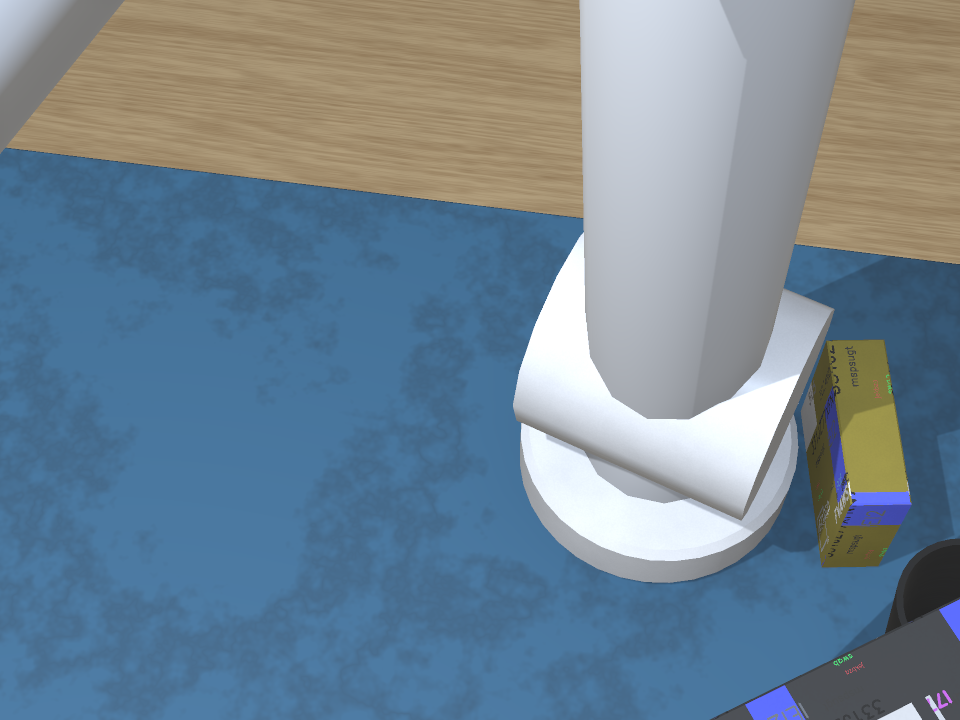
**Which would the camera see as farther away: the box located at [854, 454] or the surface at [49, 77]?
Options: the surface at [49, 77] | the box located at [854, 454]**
the box located at [854, 454]

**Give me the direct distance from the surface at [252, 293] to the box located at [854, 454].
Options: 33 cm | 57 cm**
33 cm

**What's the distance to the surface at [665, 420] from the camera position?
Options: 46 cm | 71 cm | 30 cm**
71 cm

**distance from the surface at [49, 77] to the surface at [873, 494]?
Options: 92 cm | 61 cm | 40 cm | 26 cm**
61 cm

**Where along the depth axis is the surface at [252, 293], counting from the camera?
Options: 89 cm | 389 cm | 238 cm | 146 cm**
89 cm

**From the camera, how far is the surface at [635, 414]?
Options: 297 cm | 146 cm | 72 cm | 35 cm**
72 cm

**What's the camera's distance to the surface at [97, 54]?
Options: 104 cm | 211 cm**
211 cm

